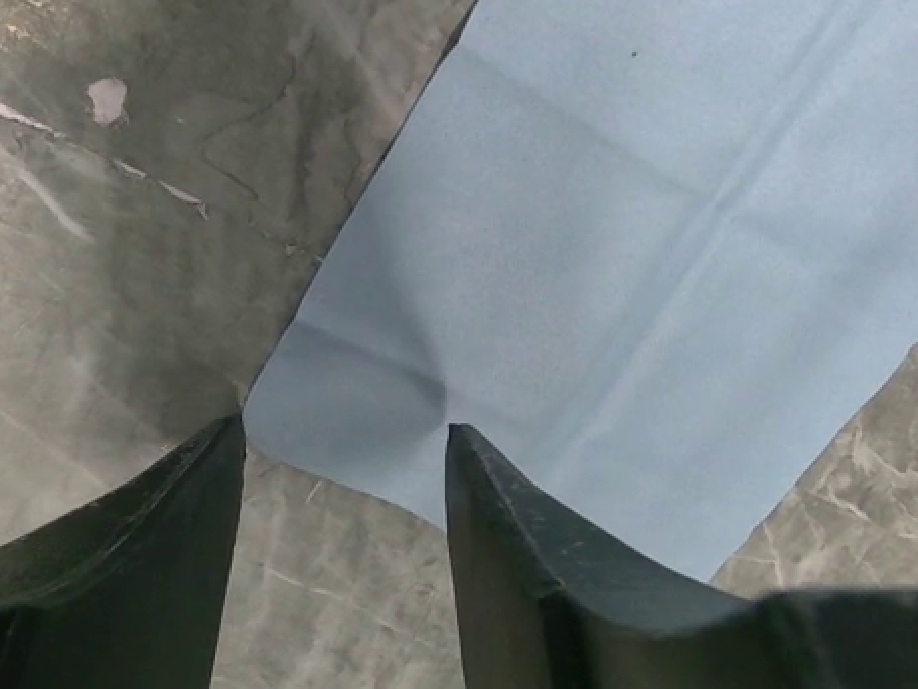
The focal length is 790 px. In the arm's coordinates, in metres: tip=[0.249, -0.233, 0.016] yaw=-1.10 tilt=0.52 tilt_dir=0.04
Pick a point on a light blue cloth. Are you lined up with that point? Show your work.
Light blue cloth: pixel (705, 168)
Spot straight below the gripper: (335, 419)
Gap right in the image ≈ 0.072 m
Gap up in the image ≈ 0.047 m
Image right, in the arm's axes = (cos(yaw), sin(yaw)) = (cos(-1.10), sin(-1.10)) = (0.454, -0.891)
Image up, in the arm's axes = (-sin(yaw), cos(yaw)) = (0.891, 0.454)
Move = gap right * image right + gap up * image up = 0.072 * (0.454, -0.891) + 0.047 * (0.891, 0.454) = (0.075, -0.043) m
Target = tip + move = (0.249, -0.233) + (0.075, -0.043) = (0.324, -0.276) m
Distance to move = sqrt(0.075^2 + (-0.043)^2) = 0.086 m
Lined up (within 0.02 m)? 0.086 >= 0.02, so no
